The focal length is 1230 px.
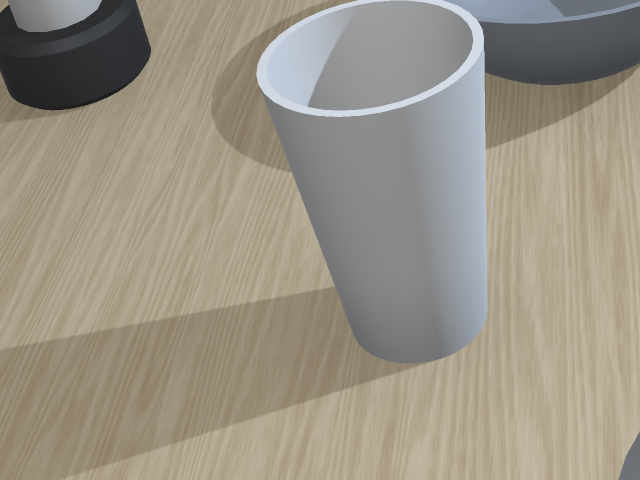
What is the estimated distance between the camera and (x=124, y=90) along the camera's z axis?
0.570 m

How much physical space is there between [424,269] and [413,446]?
53mm

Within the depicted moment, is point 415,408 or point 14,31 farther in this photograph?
point 14,31

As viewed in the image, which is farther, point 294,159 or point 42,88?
point 42,88

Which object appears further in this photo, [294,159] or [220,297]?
[220,297]

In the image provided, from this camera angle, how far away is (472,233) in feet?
1.210

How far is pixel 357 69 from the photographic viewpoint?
38.4cm

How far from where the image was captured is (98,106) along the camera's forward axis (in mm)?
563

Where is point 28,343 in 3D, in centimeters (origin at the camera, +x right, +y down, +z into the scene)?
(-10.4, 3.7, 43.9)

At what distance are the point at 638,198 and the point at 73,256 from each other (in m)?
0.213

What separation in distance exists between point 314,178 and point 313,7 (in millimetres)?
267

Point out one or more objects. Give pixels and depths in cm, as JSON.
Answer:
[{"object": "cup", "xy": [390, 165], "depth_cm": 33.6}]

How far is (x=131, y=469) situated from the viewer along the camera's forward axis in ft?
1.251

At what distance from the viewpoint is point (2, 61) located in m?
0.559

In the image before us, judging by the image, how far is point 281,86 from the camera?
1.196 ft

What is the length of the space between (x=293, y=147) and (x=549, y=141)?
160 mm

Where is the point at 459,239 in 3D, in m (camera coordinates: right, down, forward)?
(0.041, 0.000, 0.365)

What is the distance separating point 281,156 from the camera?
50.2 centimetres
